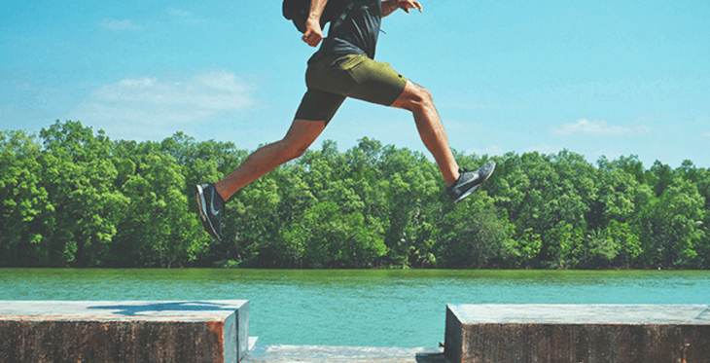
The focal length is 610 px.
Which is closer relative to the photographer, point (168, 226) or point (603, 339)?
point (603, 339)

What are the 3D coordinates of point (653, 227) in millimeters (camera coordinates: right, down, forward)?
(31758, 4870, 65500)

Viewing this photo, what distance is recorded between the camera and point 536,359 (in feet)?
8.50

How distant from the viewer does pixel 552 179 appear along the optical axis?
67250 millimetres

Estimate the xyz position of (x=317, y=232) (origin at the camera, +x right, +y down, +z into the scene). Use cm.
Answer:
(-357, 482, 5856)

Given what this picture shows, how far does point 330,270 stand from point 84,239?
865 inches

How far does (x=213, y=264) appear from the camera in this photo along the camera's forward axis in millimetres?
58062

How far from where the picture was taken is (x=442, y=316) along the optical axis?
22.2 m

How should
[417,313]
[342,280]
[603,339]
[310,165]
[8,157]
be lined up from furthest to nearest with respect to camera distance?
[310,165] > [8,157] > [342,280] > [417,313] > [603,339]

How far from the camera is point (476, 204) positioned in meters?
61.2

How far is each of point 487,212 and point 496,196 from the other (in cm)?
480

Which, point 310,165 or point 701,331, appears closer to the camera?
point 701,331

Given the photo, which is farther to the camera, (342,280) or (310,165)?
(310,165)

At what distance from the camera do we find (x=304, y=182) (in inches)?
2484

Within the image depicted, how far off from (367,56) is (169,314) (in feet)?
5.24

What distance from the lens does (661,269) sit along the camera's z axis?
6381 centimetres

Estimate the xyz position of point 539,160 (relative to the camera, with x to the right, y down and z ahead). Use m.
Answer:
(21.88, -2.54, 73.00)

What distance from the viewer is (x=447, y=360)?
3.01 meters

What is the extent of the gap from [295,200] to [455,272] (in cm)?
1839

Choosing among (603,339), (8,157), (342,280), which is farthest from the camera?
(8,157)

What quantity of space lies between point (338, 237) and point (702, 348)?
55.9 m

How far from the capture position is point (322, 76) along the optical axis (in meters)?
3.16

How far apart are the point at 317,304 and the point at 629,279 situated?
29.1m
